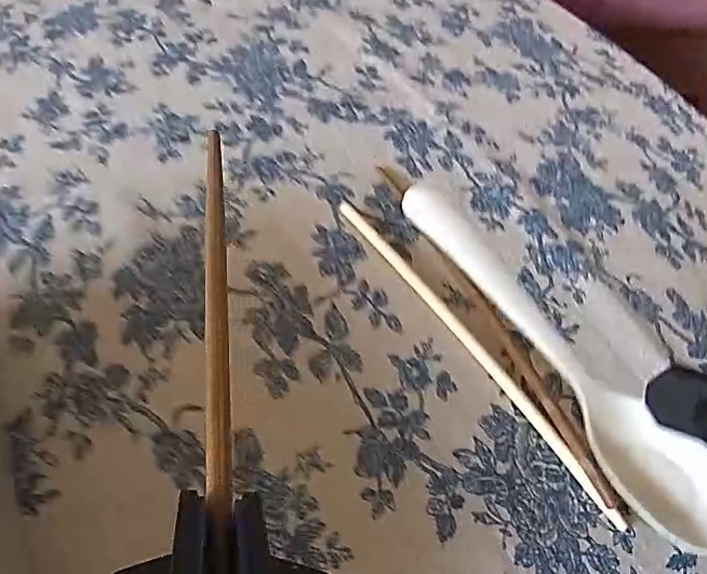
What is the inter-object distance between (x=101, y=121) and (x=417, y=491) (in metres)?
0.28

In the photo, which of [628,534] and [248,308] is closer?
[628,534]

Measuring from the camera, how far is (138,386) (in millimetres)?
245

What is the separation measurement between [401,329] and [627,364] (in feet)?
0.35

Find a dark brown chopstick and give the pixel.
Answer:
[217,316]

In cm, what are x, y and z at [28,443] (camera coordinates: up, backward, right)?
(-5.8, -22.0, -11.9)

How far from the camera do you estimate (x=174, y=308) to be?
27.3 cm

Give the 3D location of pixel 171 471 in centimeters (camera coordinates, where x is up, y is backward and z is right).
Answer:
(-6.5, -22.2, -6.3)

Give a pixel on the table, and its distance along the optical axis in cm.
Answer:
[439,45], 47.6 cm

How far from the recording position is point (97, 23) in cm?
46.0

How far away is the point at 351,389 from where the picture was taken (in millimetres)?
258

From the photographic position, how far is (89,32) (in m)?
0.45

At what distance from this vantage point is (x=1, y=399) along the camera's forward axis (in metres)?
0.23

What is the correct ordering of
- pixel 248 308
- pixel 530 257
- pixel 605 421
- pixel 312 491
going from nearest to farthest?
pixel 605 421
pixel 312 491
pixel 248 308
pixel 530 257

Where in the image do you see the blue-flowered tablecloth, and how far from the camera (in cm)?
(115, 67), 41.2 cm

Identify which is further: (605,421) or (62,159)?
(62,159)

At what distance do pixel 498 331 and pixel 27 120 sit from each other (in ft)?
0.97

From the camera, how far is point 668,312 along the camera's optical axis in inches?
12.28

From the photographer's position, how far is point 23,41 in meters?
0.44

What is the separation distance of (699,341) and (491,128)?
180 mm
